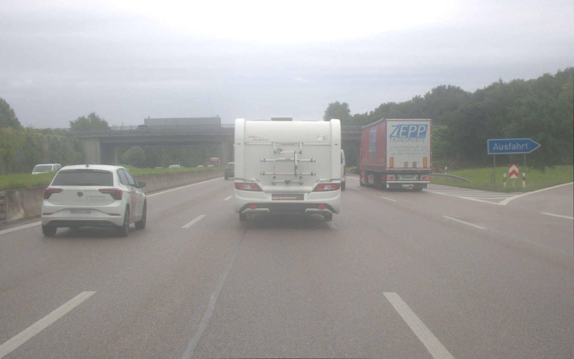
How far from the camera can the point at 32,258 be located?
16118mm

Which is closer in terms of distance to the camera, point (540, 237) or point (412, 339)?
point (412, 339)

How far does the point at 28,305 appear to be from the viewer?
1098 centimetres

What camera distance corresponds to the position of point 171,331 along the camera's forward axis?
365 inches

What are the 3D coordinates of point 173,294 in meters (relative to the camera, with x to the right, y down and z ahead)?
(-1.31, 1.37, 11.97)

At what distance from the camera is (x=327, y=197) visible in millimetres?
22080

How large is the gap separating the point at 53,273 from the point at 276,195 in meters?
8.64

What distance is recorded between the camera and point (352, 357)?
8206mm

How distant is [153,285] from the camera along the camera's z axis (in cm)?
1266

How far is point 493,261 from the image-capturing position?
16.0 m

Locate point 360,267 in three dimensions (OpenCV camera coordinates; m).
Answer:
(1.09, 1.32, 14.90)

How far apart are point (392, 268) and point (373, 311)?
4397mm

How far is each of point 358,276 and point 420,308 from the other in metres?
3.23

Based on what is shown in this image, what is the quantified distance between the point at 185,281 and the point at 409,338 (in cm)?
485

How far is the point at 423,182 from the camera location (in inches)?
2156

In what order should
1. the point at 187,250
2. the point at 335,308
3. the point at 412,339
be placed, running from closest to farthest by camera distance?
the point at 412,339 → the point at 335,308 → the point at 187,250

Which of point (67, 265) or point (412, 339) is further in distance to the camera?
point (67, 265)

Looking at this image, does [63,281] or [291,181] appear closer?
[63,281]

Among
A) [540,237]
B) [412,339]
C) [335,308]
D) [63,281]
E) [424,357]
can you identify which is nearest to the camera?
[424,357]

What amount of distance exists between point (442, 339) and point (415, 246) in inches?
393

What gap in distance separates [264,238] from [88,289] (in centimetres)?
995

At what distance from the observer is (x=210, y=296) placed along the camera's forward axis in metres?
11.8

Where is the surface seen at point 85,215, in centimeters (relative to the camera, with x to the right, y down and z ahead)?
(-358, 71, 1838)
